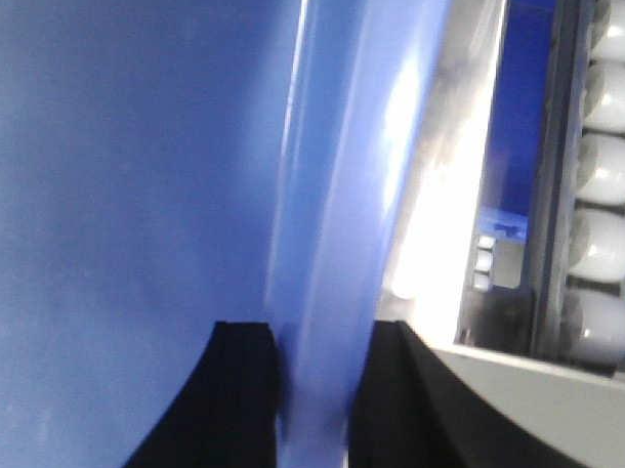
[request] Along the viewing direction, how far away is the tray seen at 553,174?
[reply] Approx. 24.5 cm.
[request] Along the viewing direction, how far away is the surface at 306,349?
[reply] Approx. 9.2 cm.
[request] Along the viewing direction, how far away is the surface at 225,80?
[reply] Approx. 17.6 cm.
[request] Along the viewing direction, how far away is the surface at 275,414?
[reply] Approx. 8.8 cm.
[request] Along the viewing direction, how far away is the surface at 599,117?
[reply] Approx. 24.1 cm.
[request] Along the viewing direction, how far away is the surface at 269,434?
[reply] Approx. 7.6 cm.
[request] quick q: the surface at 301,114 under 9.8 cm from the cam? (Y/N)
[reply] N.
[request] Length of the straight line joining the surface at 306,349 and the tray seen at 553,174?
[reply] Approx. 19.9 cm.
